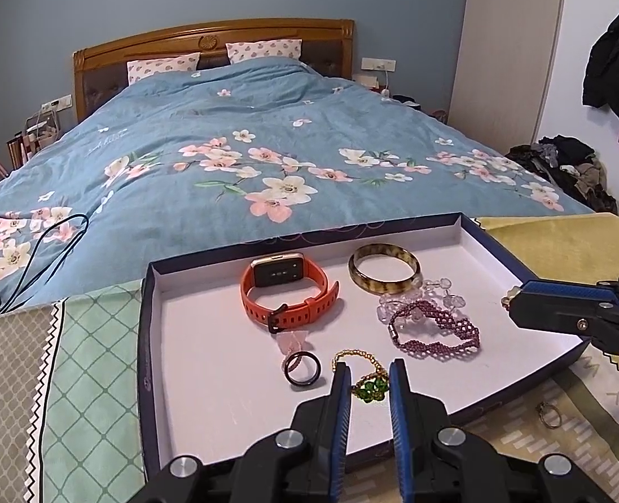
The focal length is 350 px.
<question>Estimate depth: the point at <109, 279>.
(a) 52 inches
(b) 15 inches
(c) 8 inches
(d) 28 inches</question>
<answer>b</answer>
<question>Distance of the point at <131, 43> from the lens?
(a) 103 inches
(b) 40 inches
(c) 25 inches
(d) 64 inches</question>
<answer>d</answer>
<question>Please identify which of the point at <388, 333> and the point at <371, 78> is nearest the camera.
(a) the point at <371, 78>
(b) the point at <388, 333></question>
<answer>b</answer>
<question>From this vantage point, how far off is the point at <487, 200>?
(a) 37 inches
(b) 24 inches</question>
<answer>b</answer>
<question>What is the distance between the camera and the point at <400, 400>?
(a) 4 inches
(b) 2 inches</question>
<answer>a</answer>
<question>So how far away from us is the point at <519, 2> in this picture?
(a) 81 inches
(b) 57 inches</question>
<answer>b</answer>
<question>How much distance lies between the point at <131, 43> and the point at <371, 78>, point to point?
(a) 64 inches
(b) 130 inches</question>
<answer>a</answer>
